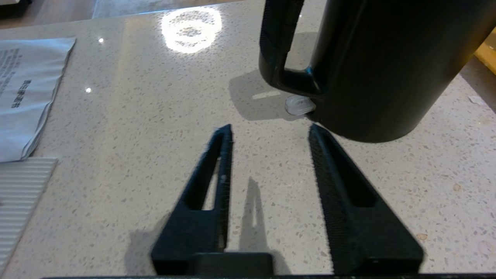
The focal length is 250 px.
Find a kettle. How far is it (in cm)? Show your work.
Location: (384, 66)
Edges: (259, 71), (459, 71)
Apparent size = 459 - 259 = 200 px
Physical size: about 15.9 cm
Distance from the camera = focal length * physical size / apparent size = 250 * 15.9 / 200 = 19.9 cm
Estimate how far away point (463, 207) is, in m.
0.227
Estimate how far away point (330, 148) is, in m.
0.119
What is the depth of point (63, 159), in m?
0.266
